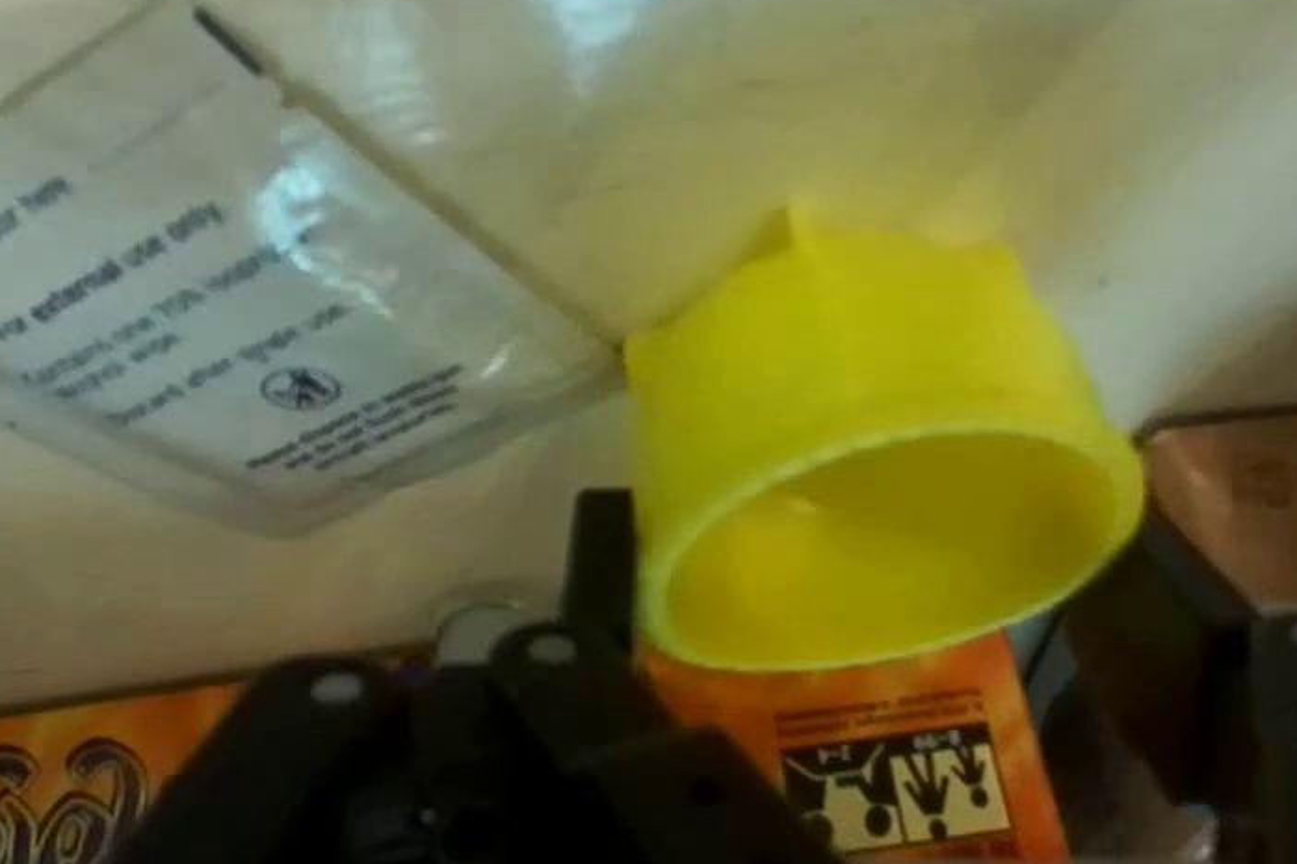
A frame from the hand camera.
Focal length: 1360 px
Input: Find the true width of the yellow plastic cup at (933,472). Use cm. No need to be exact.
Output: Roughly 5 centimeters
